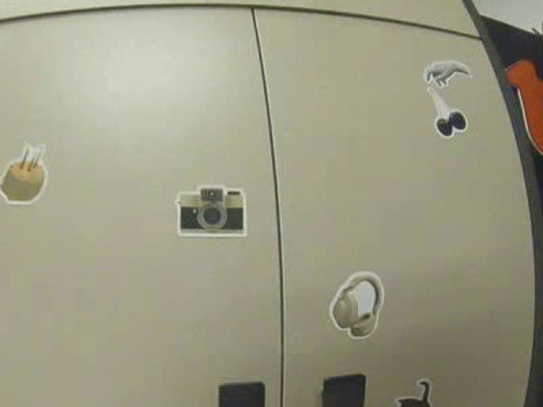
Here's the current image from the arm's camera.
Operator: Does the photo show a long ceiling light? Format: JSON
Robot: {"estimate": false}
Operator: Please determine how far apart the surface at (353,335) and the surface at (94,135) are. Measure in centimeters. Format: JSON
Robot: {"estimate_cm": 24.6}
Operator: distance from the surface at (301,286) to the surface at (511,211), in centimeters? Format: JSON
Robot: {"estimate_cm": 21.9}
Operator: What depth would a depth sensor at the camera report for the tall grey cabinet at pixel (232,289), in centimeters? Format: JSON
Robot: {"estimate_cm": 28.4}
